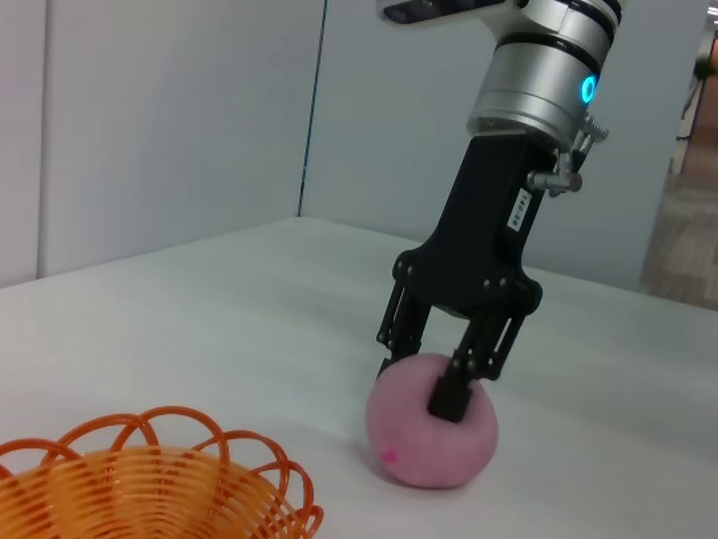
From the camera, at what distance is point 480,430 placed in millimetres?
364

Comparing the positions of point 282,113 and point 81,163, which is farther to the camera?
point 282,113

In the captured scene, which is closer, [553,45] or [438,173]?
[553,45]

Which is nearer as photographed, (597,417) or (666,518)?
(666,518)

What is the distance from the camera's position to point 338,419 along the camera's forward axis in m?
0.43

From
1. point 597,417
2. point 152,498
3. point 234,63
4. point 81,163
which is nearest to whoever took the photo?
point 152,498

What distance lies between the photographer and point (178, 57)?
2.147ft

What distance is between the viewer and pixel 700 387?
0.55 metres

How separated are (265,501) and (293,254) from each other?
450 mm

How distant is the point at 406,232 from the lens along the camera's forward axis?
861mm

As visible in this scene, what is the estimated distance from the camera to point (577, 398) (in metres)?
0.50

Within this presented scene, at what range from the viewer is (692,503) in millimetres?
397

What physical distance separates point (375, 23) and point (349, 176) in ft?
0.52

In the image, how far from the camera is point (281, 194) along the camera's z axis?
0.84 meters

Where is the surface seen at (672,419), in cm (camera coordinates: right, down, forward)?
(18.6, 8.9, 49.1)

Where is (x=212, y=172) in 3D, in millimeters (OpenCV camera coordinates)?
(-133, -88, 731)

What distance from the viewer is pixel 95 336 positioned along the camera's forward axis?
0.50 meters

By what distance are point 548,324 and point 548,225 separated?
0.649 ft

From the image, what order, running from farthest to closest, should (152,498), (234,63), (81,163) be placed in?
(234,63)
(81,163)
(152,498)

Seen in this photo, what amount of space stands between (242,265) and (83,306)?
0.17 meters

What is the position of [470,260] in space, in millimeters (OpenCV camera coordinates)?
(48, -4, 355)

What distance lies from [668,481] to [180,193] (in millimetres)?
453

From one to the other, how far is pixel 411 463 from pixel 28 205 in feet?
1.12
